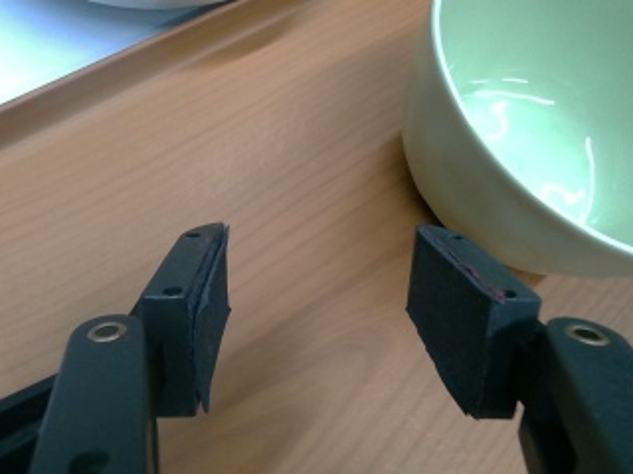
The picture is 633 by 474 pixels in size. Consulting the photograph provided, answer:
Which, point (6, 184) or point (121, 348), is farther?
point (6, 184)

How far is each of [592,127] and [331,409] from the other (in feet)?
0.528

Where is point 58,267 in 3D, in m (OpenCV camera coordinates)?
(-0.086, 0.010, 0.135)

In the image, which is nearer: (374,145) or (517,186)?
(517,186)

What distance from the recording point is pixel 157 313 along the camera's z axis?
0.070 m

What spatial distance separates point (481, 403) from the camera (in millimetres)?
79

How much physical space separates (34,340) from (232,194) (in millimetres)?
81

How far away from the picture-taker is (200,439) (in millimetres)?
128

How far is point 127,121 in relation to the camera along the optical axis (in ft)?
0.526

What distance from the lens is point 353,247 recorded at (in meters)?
0.164

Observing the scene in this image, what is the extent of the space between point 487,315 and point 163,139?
0.133m

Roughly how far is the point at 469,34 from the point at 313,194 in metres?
0.087

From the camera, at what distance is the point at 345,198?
17.1 centimetres

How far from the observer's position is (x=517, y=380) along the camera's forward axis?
0.077 m

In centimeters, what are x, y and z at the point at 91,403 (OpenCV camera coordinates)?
(-2.8, 2.1, 5.2)

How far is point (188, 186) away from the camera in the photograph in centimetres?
15.7

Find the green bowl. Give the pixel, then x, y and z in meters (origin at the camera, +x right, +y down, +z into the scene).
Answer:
(552, 127), at (0.102, -0.048, 0.196)

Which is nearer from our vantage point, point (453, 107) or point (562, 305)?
point (453, 107)
